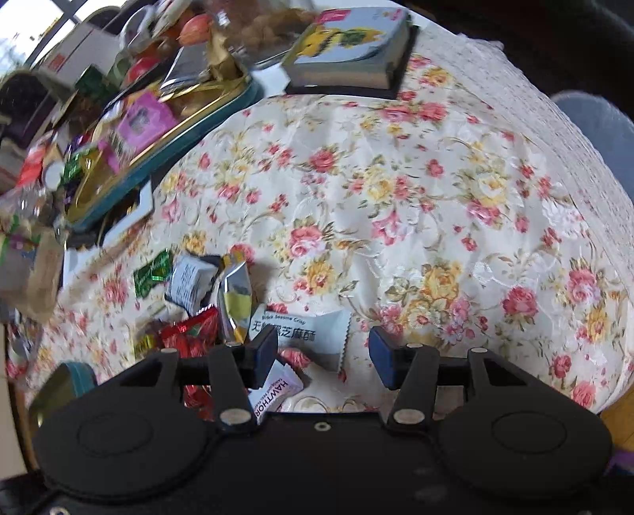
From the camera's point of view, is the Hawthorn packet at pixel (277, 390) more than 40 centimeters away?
No
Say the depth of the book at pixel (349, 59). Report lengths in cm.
That's 22.5 centimeters.
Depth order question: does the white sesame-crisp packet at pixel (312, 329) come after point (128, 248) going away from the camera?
No
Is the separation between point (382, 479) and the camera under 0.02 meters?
No
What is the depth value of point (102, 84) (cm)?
Roughly 33.8 centimeters from the viewpoint.
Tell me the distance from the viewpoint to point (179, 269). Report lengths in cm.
I'd estimate 22.6 centimeters.
